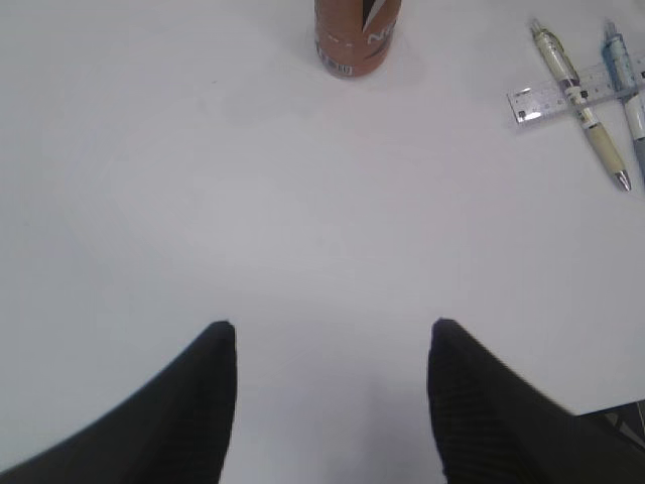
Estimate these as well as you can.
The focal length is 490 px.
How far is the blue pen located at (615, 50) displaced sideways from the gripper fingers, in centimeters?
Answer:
right 21.9
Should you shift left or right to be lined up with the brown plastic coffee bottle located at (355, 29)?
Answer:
right
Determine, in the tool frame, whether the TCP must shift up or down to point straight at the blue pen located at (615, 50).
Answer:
up
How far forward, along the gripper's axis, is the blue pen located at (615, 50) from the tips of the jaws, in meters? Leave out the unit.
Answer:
0.304
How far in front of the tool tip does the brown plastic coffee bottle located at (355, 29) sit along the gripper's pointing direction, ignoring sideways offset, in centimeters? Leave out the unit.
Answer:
23.6
